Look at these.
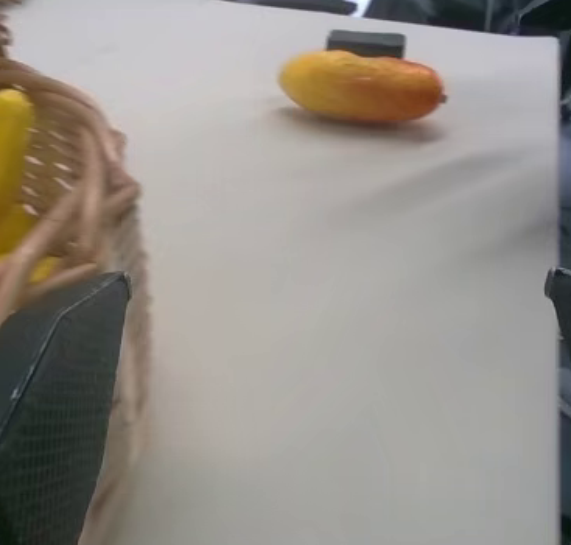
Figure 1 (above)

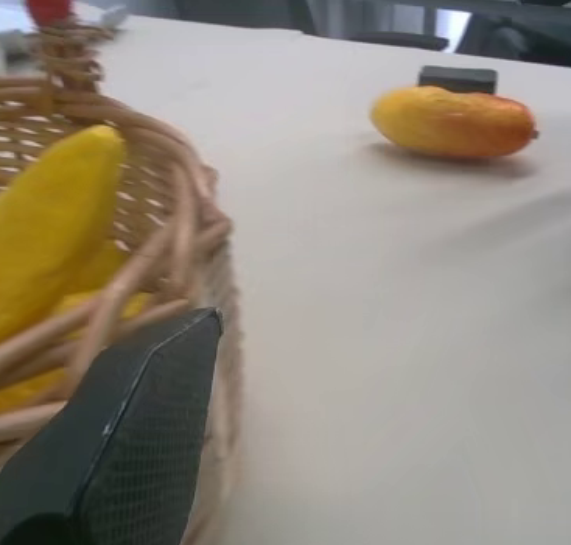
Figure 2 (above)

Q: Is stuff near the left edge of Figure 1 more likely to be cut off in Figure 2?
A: no
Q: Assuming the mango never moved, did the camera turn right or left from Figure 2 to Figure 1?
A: right
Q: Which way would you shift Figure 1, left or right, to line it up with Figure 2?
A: right
